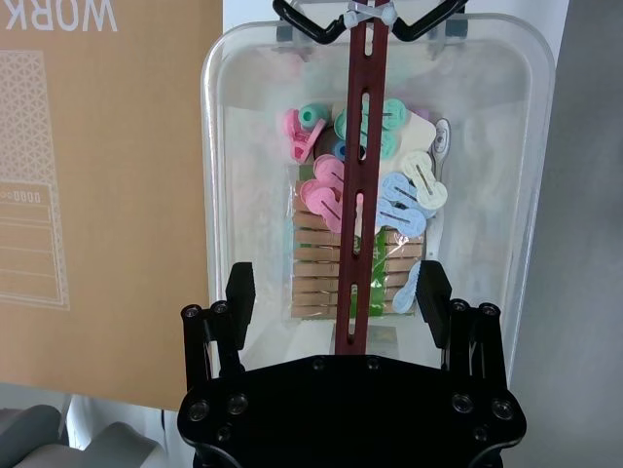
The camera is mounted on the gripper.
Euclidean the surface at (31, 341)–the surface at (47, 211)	7.7 inches.
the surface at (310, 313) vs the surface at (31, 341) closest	The surface at (310, 313).
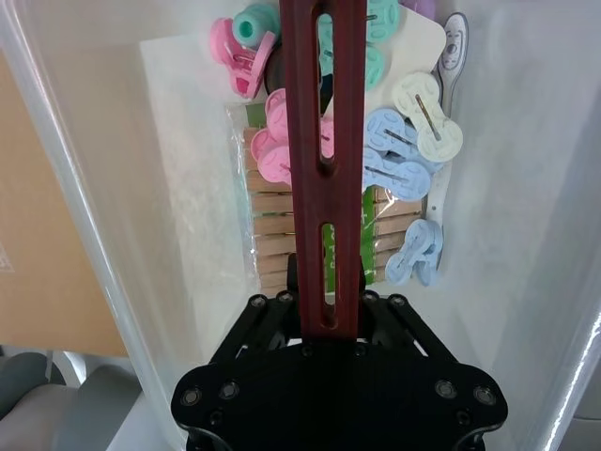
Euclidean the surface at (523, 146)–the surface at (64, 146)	9.4 inches.
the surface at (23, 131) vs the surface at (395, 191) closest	The surface at (395, 191).
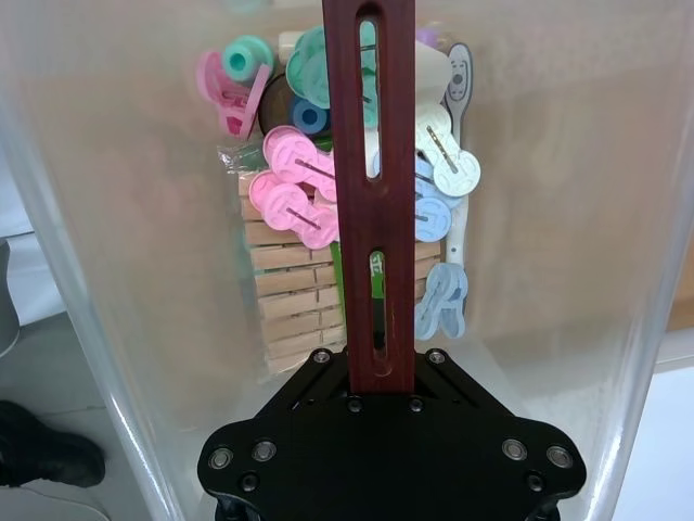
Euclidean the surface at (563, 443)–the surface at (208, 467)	3.6 inches.
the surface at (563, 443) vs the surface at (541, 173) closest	The surface at (563, 443).
